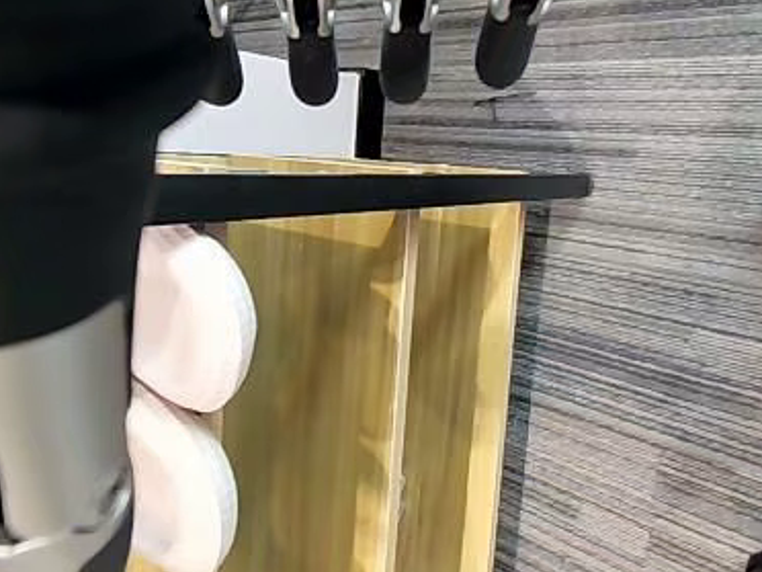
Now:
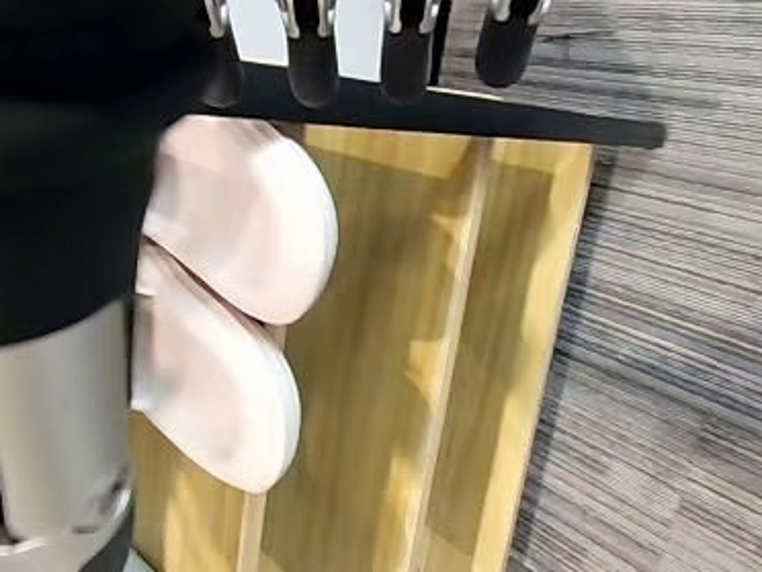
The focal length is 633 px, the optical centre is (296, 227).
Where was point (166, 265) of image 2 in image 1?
hidden
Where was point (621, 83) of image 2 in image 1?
[546, 138]
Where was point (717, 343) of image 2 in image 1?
[663, 377]
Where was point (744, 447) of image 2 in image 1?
[702, 478]
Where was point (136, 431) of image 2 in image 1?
hidden
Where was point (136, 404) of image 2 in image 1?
hidden
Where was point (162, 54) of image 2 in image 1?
on the gripper
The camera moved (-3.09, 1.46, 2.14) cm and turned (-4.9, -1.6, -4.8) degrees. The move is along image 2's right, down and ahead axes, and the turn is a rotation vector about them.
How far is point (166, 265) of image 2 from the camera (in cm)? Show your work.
Match in image 1: hidden, so can't triangulate
Depth by eye ≈ 35.1 cm
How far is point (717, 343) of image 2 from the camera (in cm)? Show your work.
Match in image 1: (663, 377)
Lens distortion: small
Corrected for the turn = (663, 377) rotated by (4.9, 1.6, 4.8) degrees = (668, 353)
Disparity in x = 668 − 717 = -49 px
Pixels from centre = 668 − 296 = 372 px
Depth = (focal length × move right − pixels from centre × move ahead) ÷ disparity = (633 × (-3.09) − 372 × 2.14) ÷ (-49) = (-1955.97 − 796.08) ÷ (-49) = -2752.05 ÷ (-49) = 56.2 cm
